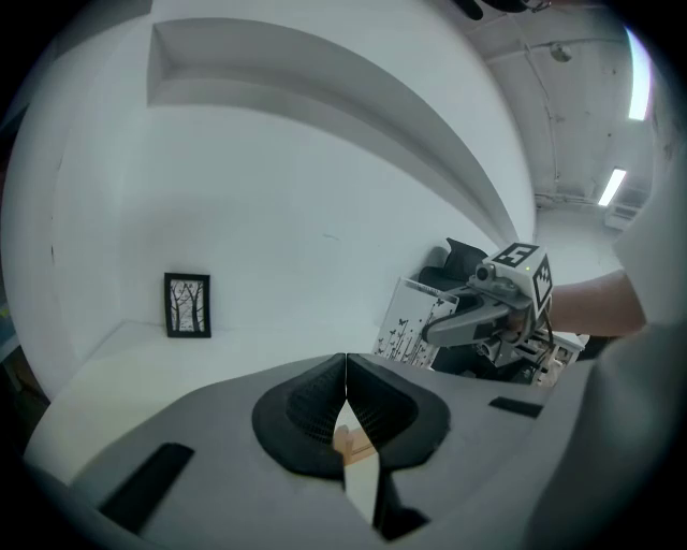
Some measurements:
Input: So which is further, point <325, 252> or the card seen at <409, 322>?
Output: Point <325, 252>.
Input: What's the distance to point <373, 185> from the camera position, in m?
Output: 0.466 m.
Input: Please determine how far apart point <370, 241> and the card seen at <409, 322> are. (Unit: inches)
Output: 15.1 in.
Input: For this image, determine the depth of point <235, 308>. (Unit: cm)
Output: 36.8 cm.
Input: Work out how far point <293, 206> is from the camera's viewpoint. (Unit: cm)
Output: 38.2 cm.
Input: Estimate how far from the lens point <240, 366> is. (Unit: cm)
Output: 39.2 cm.
